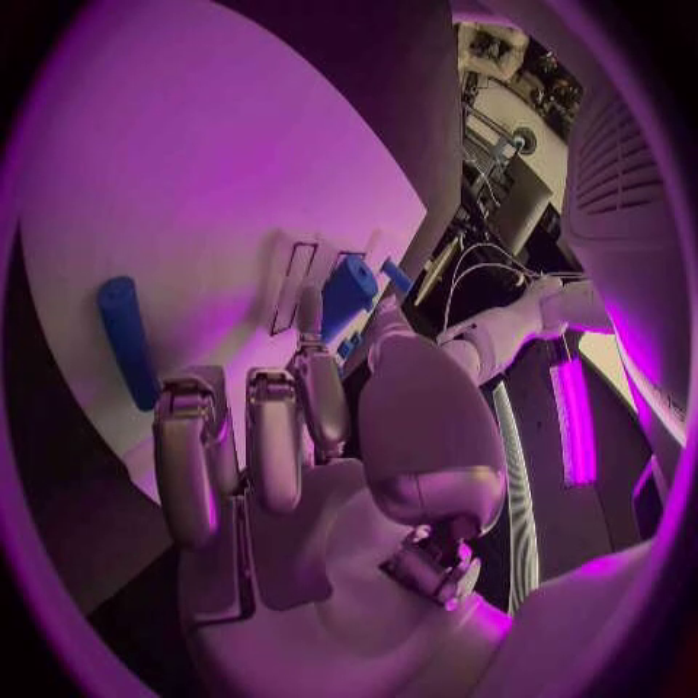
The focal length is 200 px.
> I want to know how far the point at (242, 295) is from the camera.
Approximately 99 mm
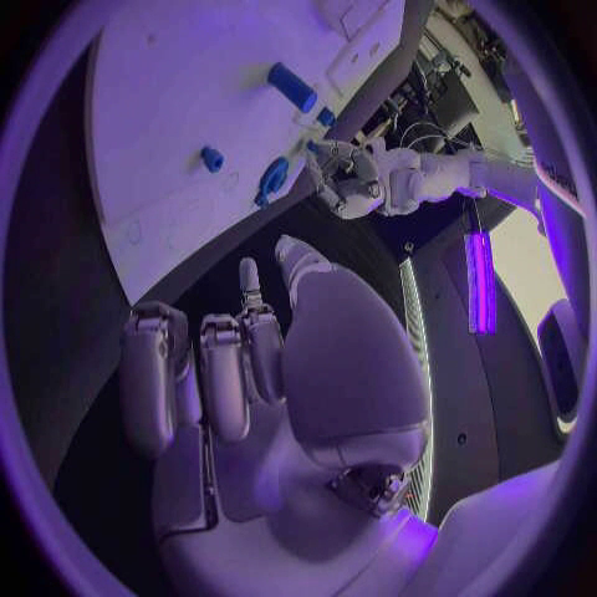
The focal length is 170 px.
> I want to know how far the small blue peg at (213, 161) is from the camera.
Approximately 98 mm
